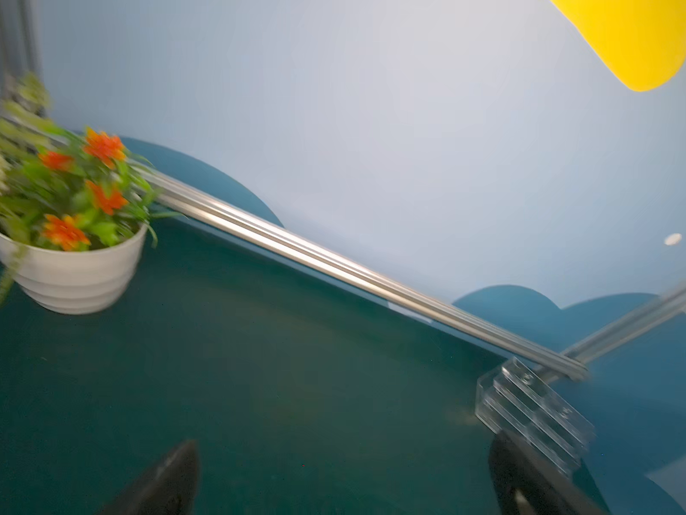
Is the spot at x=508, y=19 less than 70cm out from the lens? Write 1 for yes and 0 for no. 1
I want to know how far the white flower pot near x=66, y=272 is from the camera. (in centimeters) About 26.6cm.
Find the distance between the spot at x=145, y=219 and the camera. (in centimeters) It's about 31.0cm away.
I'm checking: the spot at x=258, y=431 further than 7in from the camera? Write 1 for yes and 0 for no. 1
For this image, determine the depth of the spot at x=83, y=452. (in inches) Roughly 10.0in.
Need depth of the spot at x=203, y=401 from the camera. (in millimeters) Its depth is about 331mm.
